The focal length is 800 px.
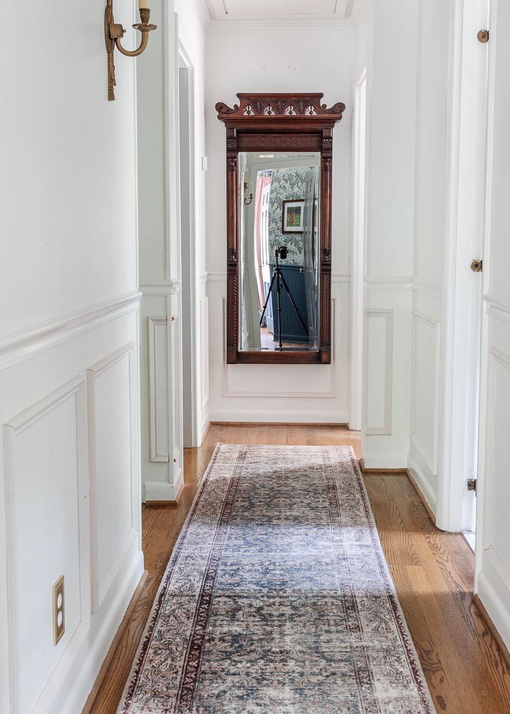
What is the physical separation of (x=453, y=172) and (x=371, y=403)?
1513 millimetres

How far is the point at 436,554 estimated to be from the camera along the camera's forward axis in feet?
10.2

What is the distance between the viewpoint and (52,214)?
1.75m

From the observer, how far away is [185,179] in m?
4.52

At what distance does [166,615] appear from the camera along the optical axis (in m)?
2.56

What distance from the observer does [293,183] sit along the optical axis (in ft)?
17.2

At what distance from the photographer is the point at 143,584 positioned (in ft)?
9.27

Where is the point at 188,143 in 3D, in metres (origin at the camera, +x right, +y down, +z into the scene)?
(-0.37, -1.19, 4.46)

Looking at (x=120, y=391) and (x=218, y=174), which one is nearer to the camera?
(x=120, y=391)

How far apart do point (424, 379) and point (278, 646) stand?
6.06 ft

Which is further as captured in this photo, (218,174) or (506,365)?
(218,174)

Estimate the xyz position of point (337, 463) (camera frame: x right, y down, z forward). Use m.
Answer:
(0.46, 0.59, 4.44)

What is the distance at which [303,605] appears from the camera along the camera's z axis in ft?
8.58

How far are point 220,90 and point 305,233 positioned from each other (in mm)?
1098

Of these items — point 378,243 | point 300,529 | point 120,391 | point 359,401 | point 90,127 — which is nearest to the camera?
point 90,127

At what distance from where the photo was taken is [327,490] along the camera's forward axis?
3.93 meters

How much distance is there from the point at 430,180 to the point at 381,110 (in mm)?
620

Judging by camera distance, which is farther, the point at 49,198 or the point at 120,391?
the point at 120,391

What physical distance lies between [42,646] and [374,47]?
11.1 feet

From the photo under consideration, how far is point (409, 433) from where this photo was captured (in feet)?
14.1

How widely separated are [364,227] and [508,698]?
298 cm

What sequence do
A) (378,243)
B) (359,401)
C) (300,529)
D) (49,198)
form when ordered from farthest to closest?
1. (359,401)
2. (378,243)
3. (300,529)
4. (49,198)

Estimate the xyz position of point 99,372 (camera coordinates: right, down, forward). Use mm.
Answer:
(-430, 42, 2225)
